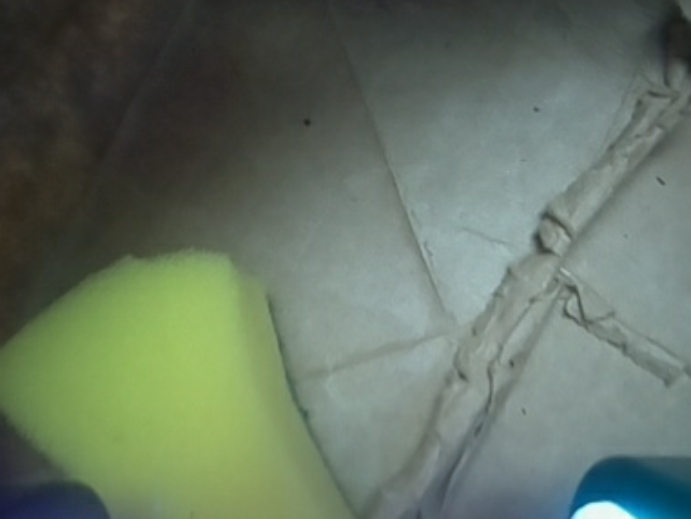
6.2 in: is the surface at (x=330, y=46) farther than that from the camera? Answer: No
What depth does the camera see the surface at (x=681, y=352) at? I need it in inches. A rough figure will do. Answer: 4 in.
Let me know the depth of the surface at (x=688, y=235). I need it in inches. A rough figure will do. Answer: Looks like 4 in.
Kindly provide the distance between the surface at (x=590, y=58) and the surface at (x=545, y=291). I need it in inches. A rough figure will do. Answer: approx 2 in
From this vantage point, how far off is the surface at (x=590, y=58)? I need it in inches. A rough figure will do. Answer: Its depth is about 4 in.
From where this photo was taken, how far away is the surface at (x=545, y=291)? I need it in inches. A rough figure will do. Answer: Close to 4 in.
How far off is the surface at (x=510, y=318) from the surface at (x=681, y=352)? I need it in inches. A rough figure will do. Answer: 1 in
